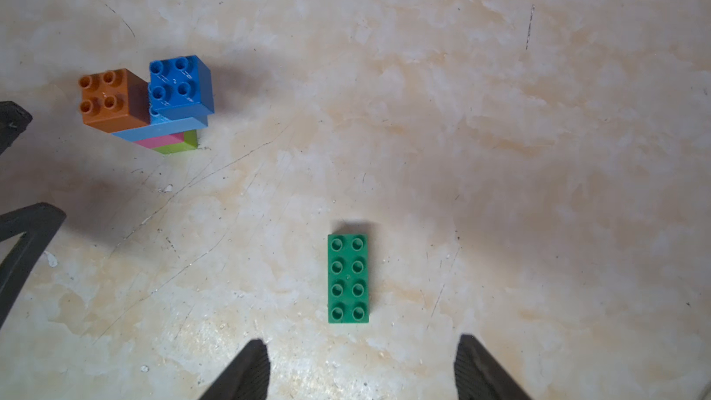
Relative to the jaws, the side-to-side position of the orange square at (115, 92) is 16.3 cm left.
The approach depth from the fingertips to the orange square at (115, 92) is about 14.0 cm.
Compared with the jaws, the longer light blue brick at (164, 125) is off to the left.
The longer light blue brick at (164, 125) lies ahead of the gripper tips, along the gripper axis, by 15.0 cm.
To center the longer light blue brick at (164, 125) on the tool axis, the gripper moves 14.3 cm left and 3.4 cm up.
